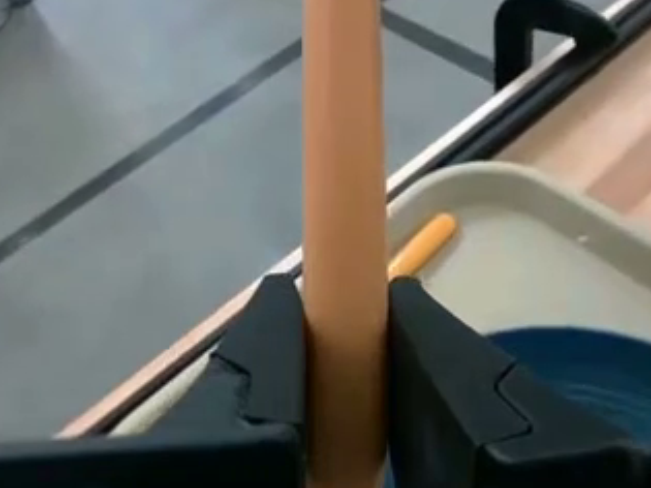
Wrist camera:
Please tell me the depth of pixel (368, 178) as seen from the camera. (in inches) 3 in.
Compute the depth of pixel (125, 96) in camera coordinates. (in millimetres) 2066 mm.
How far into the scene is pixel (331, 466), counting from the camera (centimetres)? 9 cm.
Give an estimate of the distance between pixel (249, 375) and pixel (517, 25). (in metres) 0.52 m.
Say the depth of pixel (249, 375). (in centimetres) 7 cm.
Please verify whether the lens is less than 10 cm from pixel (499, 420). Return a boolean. True
